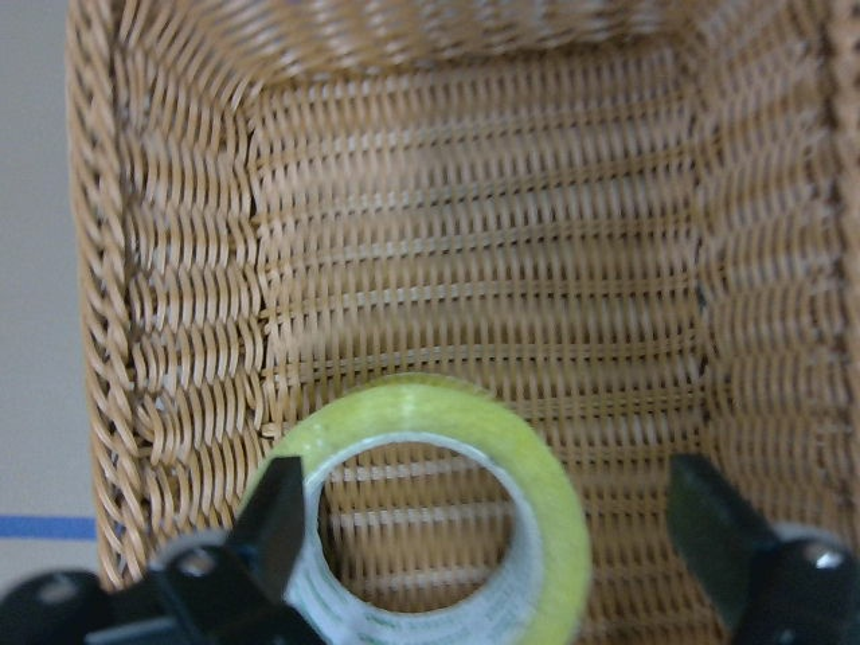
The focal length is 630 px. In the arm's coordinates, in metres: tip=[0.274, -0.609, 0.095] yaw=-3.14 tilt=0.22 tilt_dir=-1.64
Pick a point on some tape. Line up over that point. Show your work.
Tape: at (530, 604)
Going straight down, the gripper lands at: (478, 445)
Gap right in the picture ≈ 0.017 m
Gap up in the picture ≈ -0.054 m
Picture right, in the arm's axes = (cos(yaw), sin(yaw)) = (cos(-3.14), sin(-3.14)) = (-1.000, -0.002)
Picture up, in the arm's axes = (-sin(yaw), cos(yaw)) = (0.002, -1.000)
Move = gap right × picture right + gap up × picture up = 0.017 × (-1.000, -0.002) + (-0.054) × (0.002, -1.000) = (-0.017, 0.054) m
Goal = tip + move = (0.274, -0.609) + (-0.017, 0.054) = (0.257, -0.555) m
Length of the move = √((-0.017)² + 0.054²) = 0.057 m
Lined up already (within 0.02 m)? 0.057 ≥ 0.02, so no
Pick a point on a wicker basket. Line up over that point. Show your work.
Wicker basket: at (583, 207)
Going straight down, the gripper lands at: (478, 445)
Gap right in the picture ≈ 0.045 m
Gap up in the picture ≈ 0.084 m
Picture right, in the arm's axes = (cos(yaw), sin(yaw)) = (cos(-3.14), sin(-3.14)) = (-1.000, -0.002)
Picture up, in the arm's axes = (-sin(yaw), cos(yaw)) = (0.002, -1.000)
Move = gap right × picture right + gap up × picture up = 0.045 × (-1.000, -0.002) + 0.084 × (0.002, -1.000) = (-0.045, -0.084) m
Goal = tip + move = (0.274, -0.609) + (-0.045, -0.084) = (0.229, -0.693) m
Length of the move = √((-0.045)² + (-0.084)²) = 0.095 m
Lined up already (within 0.02 m)? 0.095 ≥ 0.02, so no
